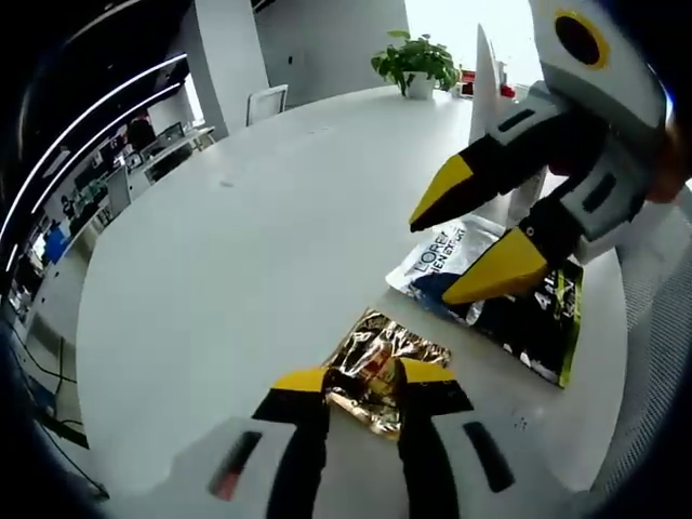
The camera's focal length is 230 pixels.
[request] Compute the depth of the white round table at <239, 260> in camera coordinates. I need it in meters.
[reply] 0.206m
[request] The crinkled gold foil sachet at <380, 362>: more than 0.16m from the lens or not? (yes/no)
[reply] No
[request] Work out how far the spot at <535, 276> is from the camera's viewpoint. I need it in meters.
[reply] 0.065m
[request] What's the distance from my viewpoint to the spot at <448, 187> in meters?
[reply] 0.104m
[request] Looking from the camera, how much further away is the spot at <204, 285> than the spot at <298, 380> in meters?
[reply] 0.103m
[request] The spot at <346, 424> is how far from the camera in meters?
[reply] 0.101m
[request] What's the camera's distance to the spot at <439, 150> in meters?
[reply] 0.321m
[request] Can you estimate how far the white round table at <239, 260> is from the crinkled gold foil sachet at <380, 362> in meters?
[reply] 0.163m
